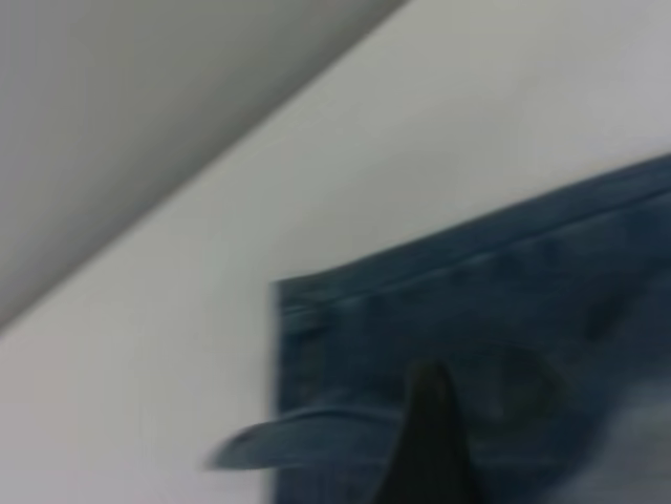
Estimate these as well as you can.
<question>Depth check: which is nearer the camera, point (417, 405) or point (414, 480)?</question>
<answer>Point (414, 480)</answer>
<question>How far does the camera sit from point (414, 474)?</question>
<answer>~87 mm</answer>
<question>Let me know the depth of point (444, 391).</question>
<answer>~112 mm</answer>
